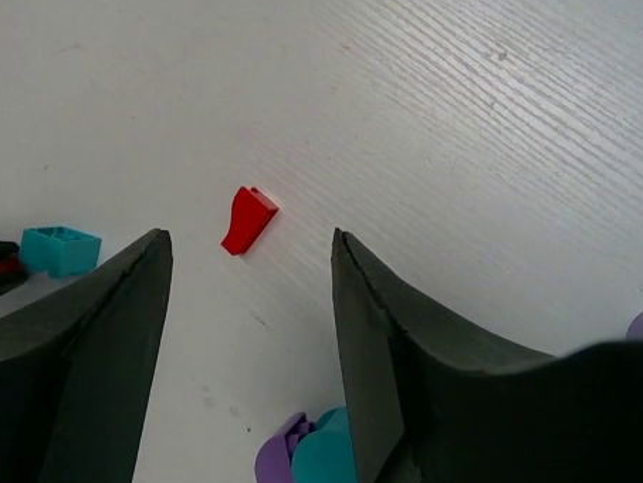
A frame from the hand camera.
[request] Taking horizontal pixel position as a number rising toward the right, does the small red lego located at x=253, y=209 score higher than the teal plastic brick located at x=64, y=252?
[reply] Yes
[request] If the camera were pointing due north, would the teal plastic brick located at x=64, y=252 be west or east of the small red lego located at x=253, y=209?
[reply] West
